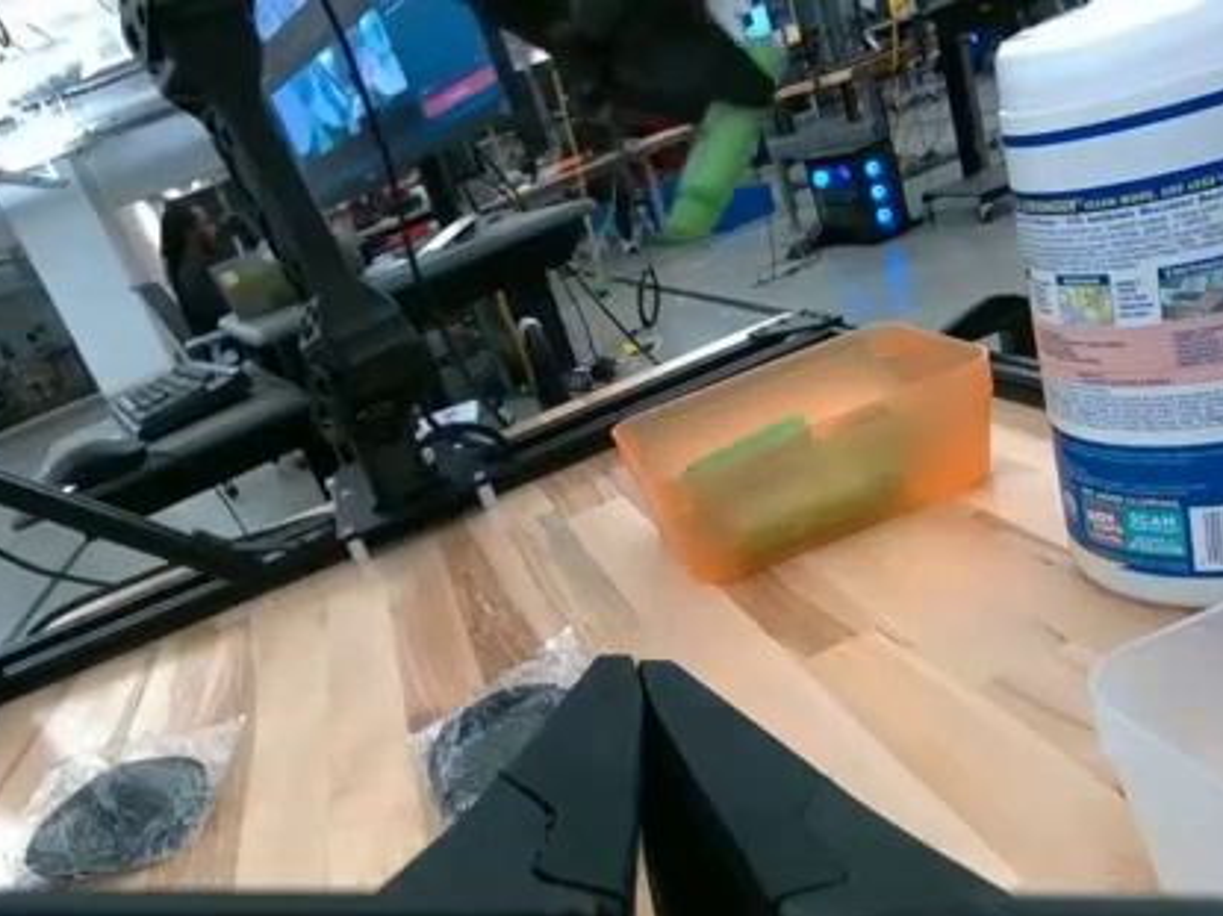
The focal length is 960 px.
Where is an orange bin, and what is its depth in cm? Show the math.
Pixel: (835, 440)
Edges: (651, 510), (989, 379)
Apparent size = sqrt((989 - 651)**2 + (510 - 379)**2) = 362 px
Real size ~ 18.0 cm
Depth = focal length * real size / apparent size = 960 * 18.0 / 362 = 47.7 cm
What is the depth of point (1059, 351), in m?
0.349
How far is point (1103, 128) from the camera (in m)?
0.297
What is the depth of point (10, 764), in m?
0.622
